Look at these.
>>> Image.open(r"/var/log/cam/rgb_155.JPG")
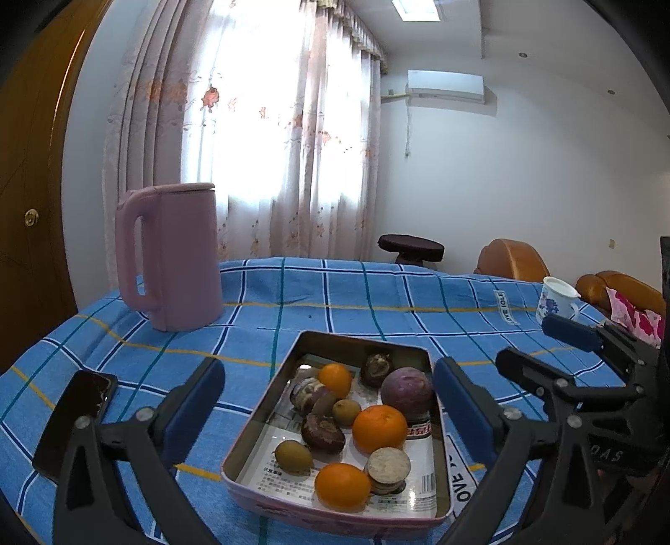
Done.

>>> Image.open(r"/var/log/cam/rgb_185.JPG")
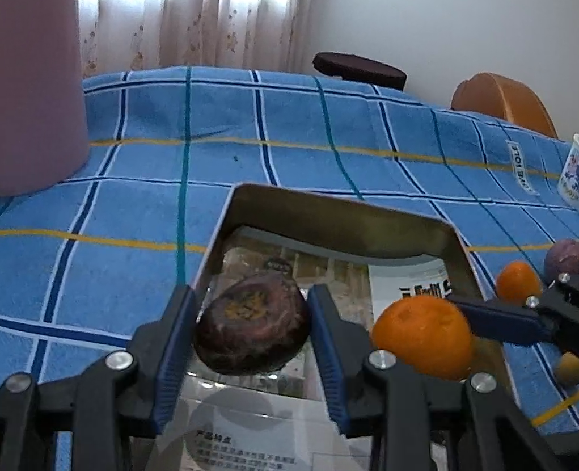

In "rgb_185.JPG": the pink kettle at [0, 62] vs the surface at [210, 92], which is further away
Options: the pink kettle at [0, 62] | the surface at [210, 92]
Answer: the surface at [210, 92]
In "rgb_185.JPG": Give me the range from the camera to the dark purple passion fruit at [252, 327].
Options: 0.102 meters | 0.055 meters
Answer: 0.102 meters
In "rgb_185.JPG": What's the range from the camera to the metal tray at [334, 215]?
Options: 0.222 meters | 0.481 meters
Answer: 0.222 meters
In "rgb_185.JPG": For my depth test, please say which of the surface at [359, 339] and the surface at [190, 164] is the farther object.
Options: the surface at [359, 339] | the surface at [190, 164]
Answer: the surface at [190, 164]
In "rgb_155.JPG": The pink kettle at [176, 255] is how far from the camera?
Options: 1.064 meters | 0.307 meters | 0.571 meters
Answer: 0.307 meters
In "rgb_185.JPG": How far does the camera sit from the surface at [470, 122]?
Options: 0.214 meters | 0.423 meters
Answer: 0.423 meters
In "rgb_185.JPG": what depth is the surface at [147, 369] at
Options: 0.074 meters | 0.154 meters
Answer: 0.074 meters
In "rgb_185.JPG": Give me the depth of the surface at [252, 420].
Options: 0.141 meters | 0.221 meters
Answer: 0.141 meters
